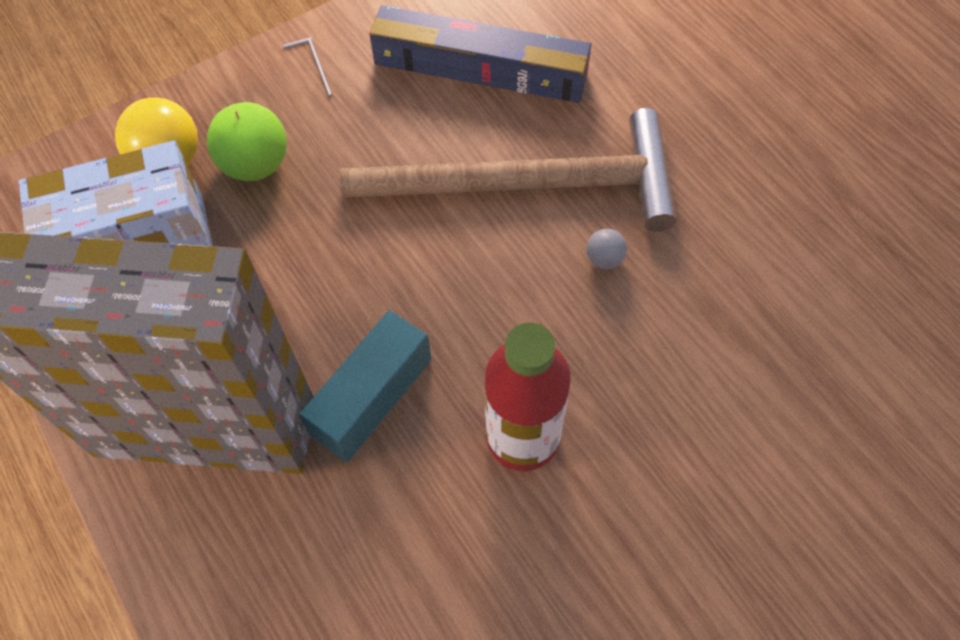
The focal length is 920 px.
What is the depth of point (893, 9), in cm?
88.5
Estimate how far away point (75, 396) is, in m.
0.575
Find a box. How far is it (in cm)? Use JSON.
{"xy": [151, 351], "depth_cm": 50.0}
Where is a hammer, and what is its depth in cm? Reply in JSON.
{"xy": [538, 174], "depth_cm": 77.5}
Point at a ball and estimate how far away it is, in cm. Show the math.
Location: (606, 249)
Endpoints: (586, 249), (626, 249)
Span in the image = 626 - 586 = 40 px
Physical span: about 3.2 cm
Depth = focal length * physical span / span in the image = 920 * 3.2 / 40 = 73.6 cm
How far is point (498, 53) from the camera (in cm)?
81.3
